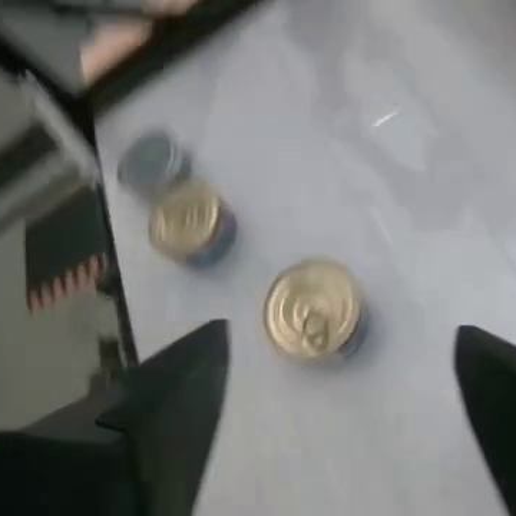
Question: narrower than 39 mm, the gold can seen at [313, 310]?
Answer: no

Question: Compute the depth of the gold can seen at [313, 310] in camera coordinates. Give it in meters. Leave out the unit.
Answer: 0.392

